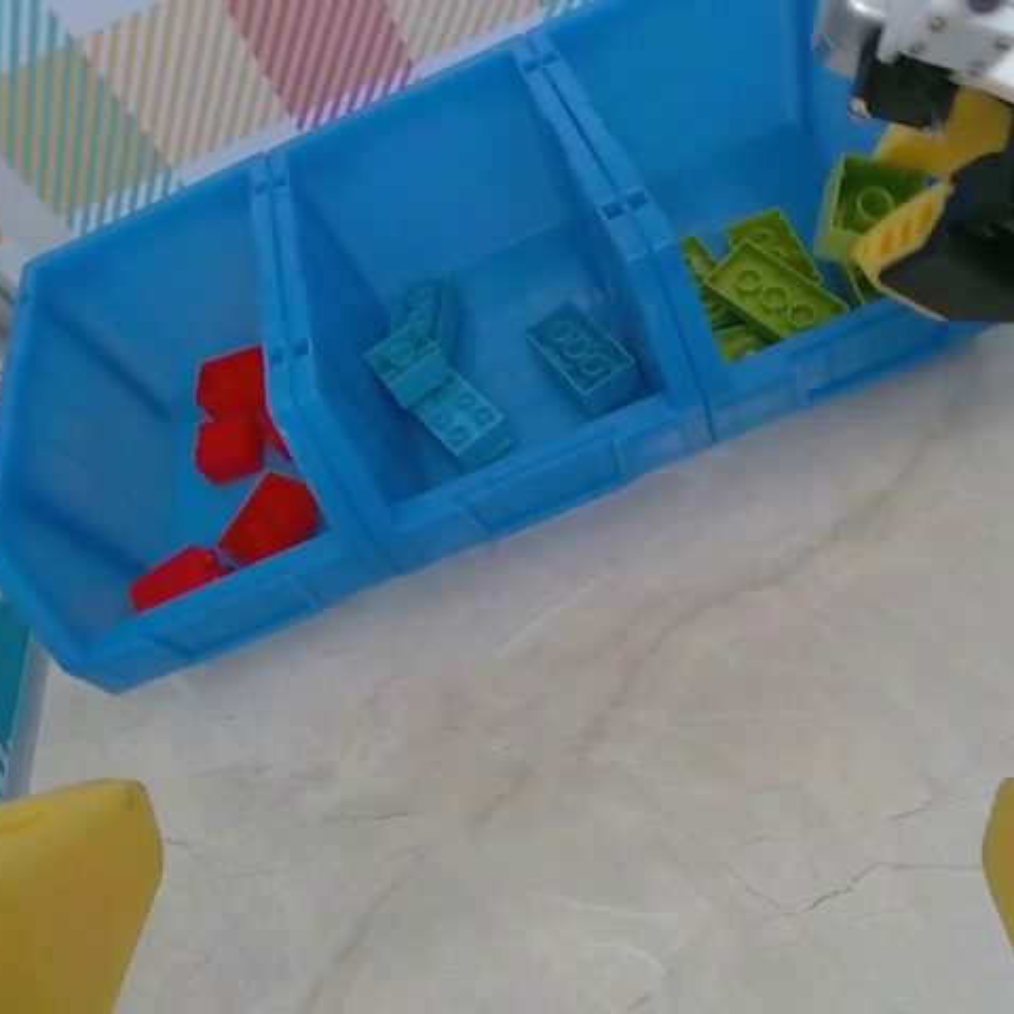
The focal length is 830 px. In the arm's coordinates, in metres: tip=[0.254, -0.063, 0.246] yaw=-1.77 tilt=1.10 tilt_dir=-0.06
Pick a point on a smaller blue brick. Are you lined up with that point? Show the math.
Smaller blue brick: at (457, 412)
Spot straight below the gripper: (752, 1006)
Offset right in the picture ≈ -0.111 m
Offset up in the picture ≈ 0.264 m
Picture right, in the arm's axes = (cos(yaw), sin(yaw)) = (cos(-1.77), sin(-1.77)) = (-0.198, -0.980)
Picture up, in the arm's axes = (-sin(yaw), cos(yaw)) = (0.980, -0.198)
Move = offset right · picture right + offset up · picture up = -0.111 · (-0.198, -0.980) + 0.264 · (0.980, -0.198) = (0.281, 0.057) m
Goal = tip + move = (0.254, -0.063) + (0.281, 0.057) = (0.535, -0.006) m
Distance to move = √(0.281² + 0.057²) = 0.287 m
Lined up (within 0.02 m)? 0.287 ≥ 0.02, so no
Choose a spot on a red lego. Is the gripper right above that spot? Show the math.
Red lego: at (193, 569)
Spot straight below the gripper: (752, 1006)
Offset right in the picture ≈ -0.242 m
Offset up in the picture ≈ 0.189 m
Picture right, in the arm's axes = (cos(yaw), sin(yaw)) = (cos(-1.77), sin(-1.77)) = (-0.198, -0.980)
Picture up, in the arm's axes = (-sin(yaw), cos(yaw)) = (0.980, -0.198)
Move = offset right · picture right + offset up · picture up = -0.242 · (-0.198, -0.980) + 0.189 · (0.980, -0.198) = (0.233, 0.200) m
Goal = tip + move = (0.254, -0.063) + (0.233, 0.200) = (0.487, 0.137) m
Distance to move = √(0.233² + 0.200²) = 0.307 m
Lined up (within 0.02 m)? 0.307 ≥ 0.02, so no
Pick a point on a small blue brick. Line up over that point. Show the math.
Small blue brick: at (429, 305)
Spot straight below the gripper: (752, 1006)
Offset right in the picture ≈ -0.133 m
Offset up in the picture ≈ 0.350 m
Picture right, in the arm's axes = (cos(yaw), sin(yaw)) = (cos(-1.77), sin(-1.77)) = (-0.198, -0.980)
Picture up, in the arm's axes = (-sin(yaw), cos(yaw)) = (0.980, -0.198)
Move = offset right · picture right + offset up · picture up = -0.133 · (-0.198, -0.980) + 0.350 · (0.980, -0.198) = (0.369, 0.061) m
Goal = tip + move = (0.254, -0.063) + (0.369, 0.061) = (0.623, -0.002) m
Distance to move = √(0.369² + 0.061²) = 0.374 m
Already lined up (within 0.02 m)? 0.374 ≥ 0.02, so no
